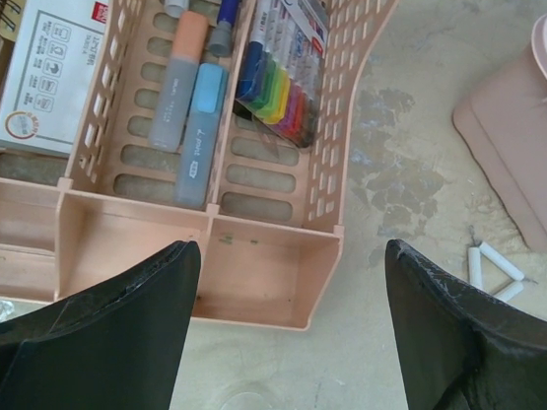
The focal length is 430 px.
Would tapping the organizer near x=81, y=226 from the left move it closer to the middle of the image?
Options: yes | no
Answer: yes
After a vertical flip (top swapped with bottom), which half of the image would the part of the organizer near x=81, y=226 be in, right or left?
Options: left | right
Answer: left
